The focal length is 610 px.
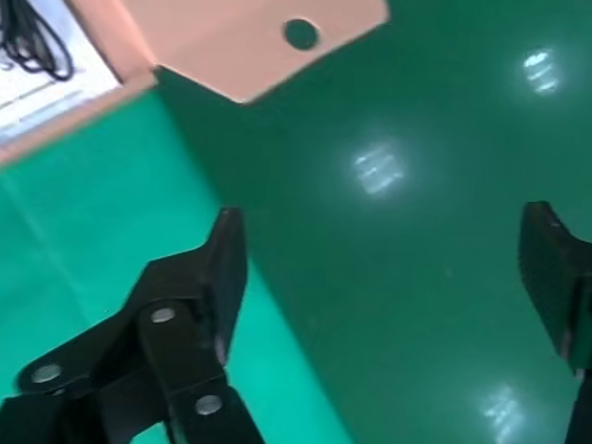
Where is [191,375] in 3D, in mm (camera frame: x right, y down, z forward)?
(-16, 23, 95)

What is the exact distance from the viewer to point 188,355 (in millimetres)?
99

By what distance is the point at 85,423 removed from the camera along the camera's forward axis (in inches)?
4.00

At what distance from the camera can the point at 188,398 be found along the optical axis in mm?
91

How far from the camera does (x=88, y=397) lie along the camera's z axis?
0.327ft

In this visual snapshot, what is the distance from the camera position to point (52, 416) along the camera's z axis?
0.302 ft

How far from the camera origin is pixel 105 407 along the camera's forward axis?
0.340 ft

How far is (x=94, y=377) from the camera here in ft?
0.33

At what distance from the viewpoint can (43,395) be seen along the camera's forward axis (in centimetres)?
9.6

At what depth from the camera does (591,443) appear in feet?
0.25
